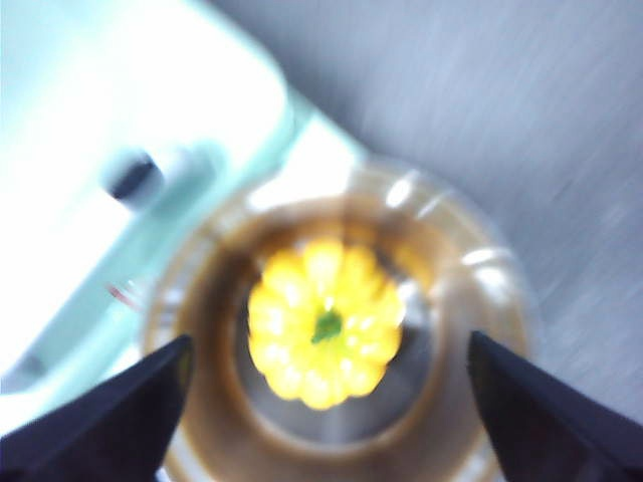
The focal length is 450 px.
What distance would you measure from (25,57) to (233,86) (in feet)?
0.36

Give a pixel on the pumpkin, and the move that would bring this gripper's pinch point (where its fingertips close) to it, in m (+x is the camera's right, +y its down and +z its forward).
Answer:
[324, 332], offset (-0.004, 0.013, 0.084)

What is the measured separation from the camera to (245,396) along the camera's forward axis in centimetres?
23.8

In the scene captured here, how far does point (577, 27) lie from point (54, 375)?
0.40m

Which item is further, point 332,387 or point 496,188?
point 496,188

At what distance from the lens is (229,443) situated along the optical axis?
21.1 cm

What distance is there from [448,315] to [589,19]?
0.883 feet

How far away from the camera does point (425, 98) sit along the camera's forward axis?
331mm

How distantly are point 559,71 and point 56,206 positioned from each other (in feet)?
1.11

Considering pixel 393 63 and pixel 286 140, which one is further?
pixel 393 63

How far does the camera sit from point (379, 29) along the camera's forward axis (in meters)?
0.33

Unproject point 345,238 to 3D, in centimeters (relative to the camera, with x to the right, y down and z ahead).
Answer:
(0.8, 0.0, 21.9)

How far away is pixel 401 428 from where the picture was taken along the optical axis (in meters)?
0.24

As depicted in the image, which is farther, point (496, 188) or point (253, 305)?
point (496, 188)

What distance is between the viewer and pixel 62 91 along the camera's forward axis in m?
0.23

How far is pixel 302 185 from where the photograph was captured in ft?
0.59

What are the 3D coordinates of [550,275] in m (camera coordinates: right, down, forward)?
(0.156, 0.026, 0.321)

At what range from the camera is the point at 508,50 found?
1.094 feet
